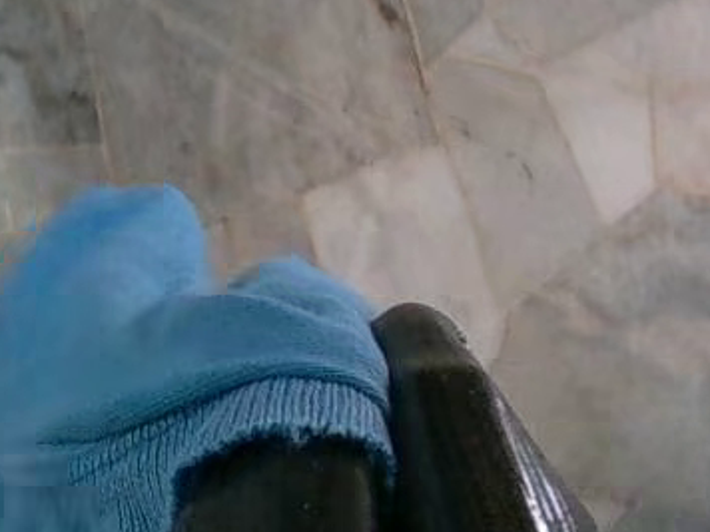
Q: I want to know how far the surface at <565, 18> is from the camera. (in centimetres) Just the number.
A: 86.8
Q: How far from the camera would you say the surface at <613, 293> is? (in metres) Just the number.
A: 0.785
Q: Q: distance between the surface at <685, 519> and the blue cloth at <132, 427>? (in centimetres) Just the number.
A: 76.5
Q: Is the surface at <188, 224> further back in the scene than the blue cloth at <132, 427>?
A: yes
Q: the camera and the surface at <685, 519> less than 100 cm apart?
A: yes
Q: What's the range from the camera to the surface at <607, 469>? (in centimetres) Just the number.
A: 73.3
